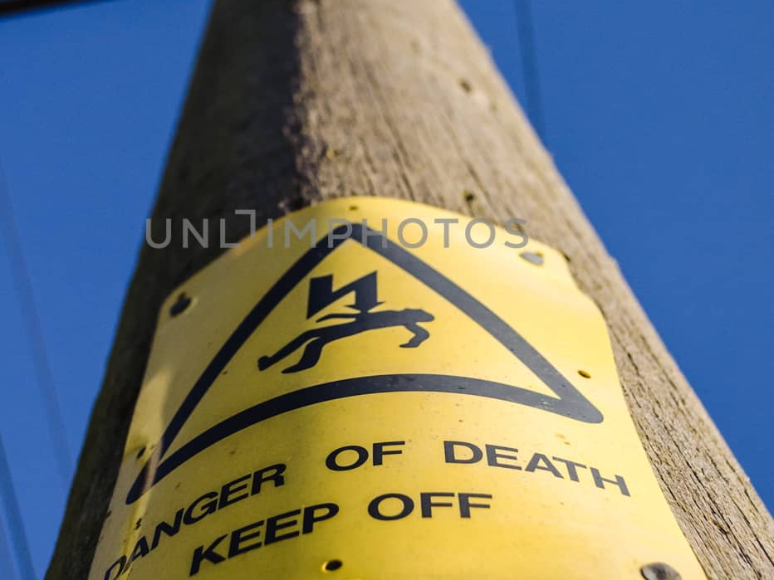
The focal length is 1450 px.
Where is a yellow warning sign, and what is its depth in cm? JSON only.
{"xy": [369, 441], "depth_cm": 48.3}
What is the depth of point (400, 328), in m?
0.54
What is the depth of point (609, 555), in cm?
45.2
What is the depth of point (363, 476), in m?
0.47
